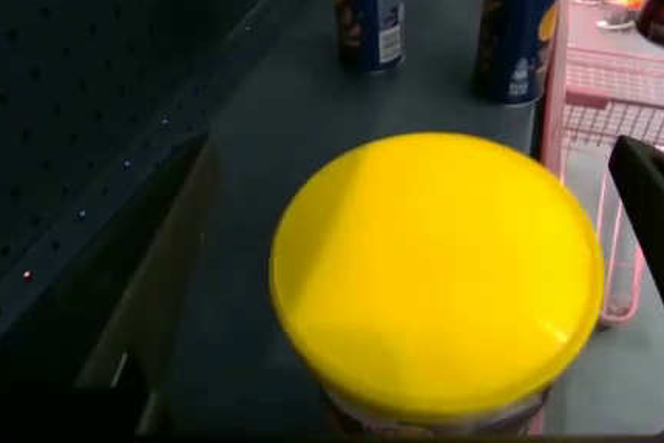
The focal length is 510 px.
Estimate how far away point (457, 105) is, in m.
0.469
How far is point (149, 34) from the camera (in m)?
0.376
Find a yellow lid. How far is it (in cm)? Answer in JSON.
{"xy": [445, 341], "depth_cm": 9.4}
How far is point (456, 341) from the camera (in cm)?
9.4
